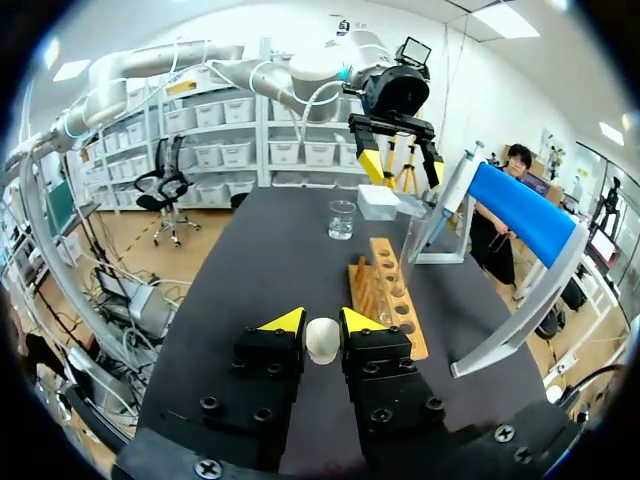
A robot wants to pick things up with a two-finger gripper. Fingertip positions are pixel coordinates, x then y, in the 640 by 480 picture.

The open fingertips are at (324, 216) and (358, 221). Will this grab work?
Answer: Yes

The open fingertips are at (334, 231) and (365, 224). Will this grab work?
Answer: No

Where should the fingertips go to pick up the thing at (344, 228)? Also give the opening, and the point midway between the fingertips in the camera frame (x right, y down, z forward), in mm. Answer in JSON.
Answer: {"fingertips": [[325, 215], [358, 218]], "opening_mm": 84, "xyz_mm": [43, -42, 520]}

